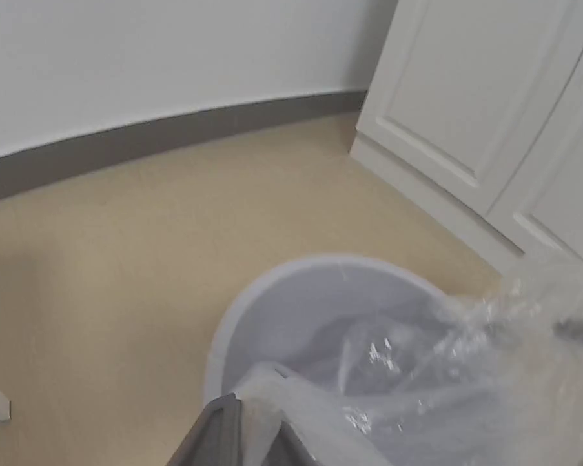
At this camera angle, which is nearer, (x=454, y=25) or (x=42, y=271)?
(x=42, y=271)

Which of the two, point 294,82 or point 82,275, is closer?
point 82,275

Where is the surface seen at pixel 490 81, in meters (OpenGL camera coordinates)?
(0.415, 0.303, -0.608)

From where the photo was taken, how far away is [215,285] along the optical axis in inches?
20.36

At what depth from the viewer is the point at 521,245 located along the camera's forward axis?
2.209 feet

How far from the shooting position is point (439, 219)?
0.821 m

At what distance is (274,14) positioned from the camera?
709 mm

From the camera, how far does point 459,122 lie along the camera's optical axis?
690 mm

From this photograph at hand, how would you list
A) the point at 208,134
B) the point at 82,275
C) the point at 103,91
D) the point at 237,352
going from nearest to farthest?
the point at 237,352 → the point at 82,275 → the point at 103,91 → the point at 208,134

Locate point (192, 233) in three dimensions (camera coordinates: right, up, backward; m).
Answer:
(-0.178, -0.001, -0.584)

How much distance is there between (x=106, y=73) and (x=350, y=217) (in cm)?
58.1

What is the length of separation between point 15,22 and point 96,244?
1.302 feet

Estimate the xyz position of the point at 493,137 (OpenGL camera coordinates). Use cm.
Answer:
(43.0, 19.7, -64.8)

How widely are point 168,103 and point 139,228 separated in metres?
0.301

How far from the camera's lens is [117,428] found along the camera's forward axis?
325mm

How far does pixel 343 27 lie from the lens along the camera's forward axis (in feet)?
2.929

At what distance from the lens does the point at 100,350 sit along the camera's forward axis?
1.259 feet

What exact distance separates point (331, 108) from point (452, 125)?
492 mm

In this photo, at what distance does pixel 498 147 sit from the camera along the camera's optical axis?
0.649 metres

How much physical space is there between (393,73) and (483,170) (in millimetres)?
306

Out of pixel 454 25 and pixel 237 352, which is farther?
pixel 454 25

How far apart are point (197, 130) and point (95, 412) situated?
2.126ft

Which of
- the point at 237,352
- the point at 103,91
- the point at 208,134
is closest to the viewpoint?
the point at 237,352
